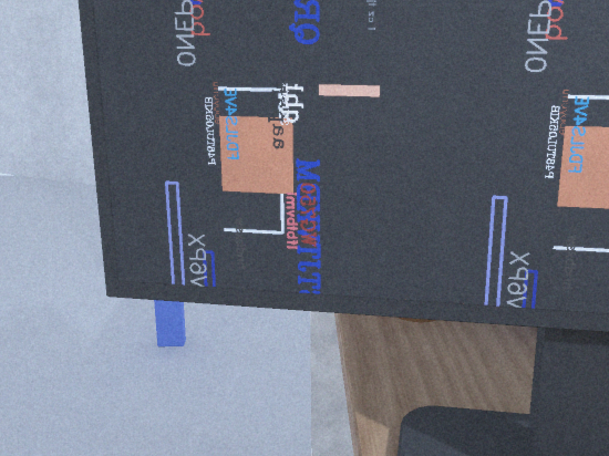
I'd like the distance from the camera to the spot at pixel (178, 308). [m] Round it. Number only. 2.37
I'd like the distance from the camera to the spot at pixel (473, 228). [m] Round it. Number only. 0.35
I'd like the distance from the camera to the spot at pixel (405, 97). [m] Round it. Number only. 0.33
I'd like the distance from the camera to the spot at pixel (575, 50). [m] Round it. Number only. 0.31
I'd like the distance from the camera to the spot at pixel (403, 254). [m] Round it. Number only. 0.36
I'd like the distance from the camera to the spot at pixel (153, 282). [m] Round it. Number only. 0.40
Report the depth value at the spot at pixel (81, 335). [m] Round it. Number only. 2.51
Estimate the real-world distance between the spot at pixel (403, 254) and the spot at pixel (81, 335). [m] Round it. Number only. 2.36
